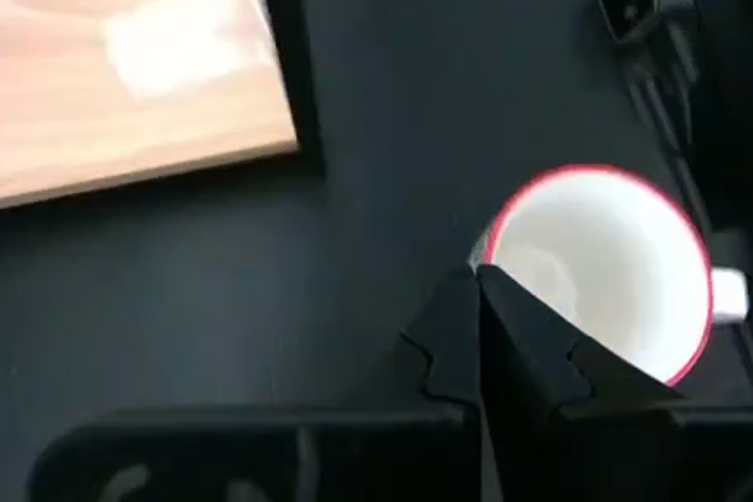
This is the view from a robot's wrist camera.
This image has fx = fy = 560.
In the picture, would the white mug be moved right or left to get to the board at (73, 61)?
Answer:
Left.
In the image, should the white mug move up or down to reach the board at (73, 61)?
Answer:
Up.
